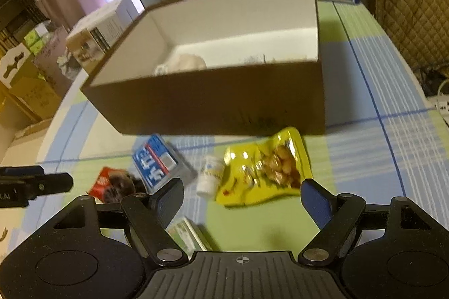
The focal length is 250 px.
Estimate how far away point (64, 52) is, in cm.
100.5
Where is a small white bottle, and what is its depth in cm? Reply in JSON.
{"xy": [212, 174], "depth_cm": 28.0}
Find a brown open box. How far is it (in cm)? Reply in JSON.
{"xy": [209, 102], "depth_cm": 28.6}
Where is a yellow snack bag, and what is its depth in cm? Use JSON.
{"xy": [266, 168], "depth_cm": 27.5}
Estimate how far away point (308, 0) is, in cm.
38.7
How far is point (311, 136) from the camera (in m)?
0.30
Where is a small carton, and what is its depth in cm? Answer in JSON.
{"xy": [189, 236], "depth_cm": 23.0}
